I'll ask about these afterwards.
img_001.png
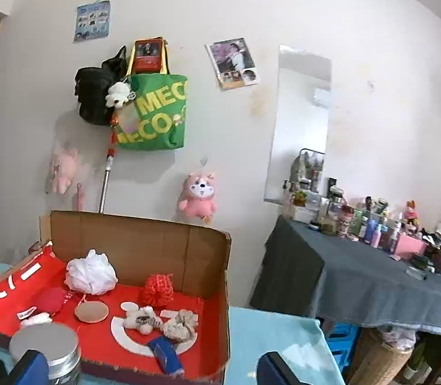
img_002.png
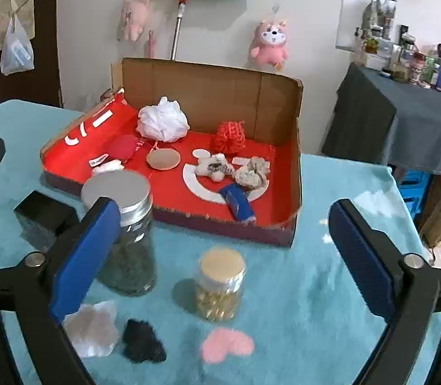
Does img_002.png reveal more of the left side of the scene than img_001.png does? yes
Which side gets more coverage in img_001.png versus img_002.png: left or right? right
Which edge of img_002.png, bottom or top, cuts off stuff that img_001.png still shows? top
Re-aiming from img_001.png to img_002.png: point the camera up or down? down
